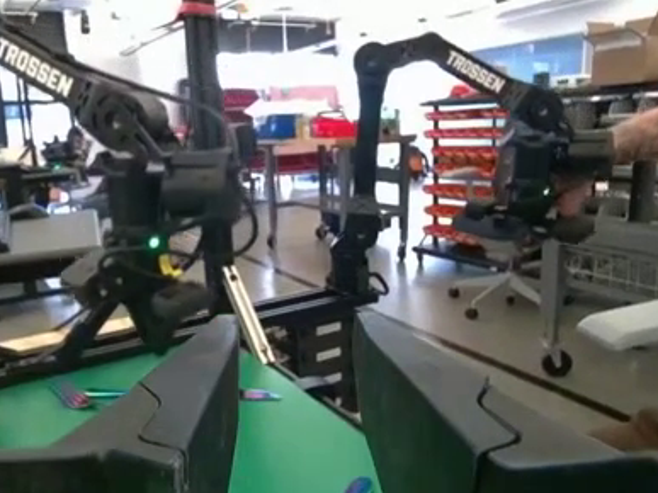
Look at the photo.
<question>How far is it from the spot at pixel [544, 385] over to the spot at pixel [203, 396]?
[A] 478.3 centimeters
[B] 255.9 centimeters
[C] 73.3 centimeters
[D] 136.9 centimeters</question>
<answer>B</answer>
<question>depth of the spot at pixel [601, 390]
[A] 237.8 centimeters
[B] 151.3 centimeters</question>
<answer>A</answer>
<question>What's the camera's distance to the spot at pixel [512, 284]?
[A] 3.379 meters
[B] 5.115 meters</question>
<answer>A</answer>
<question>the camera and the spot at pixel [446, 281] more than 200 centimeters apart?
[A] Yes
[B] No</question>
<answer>A</answer>
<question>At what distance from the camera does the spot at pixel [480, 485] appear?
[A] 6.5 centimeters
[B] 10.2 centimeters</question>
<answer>A</answer>
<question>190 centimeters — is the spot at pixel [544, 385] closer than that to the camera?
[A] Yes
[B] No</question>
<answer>B</answer>
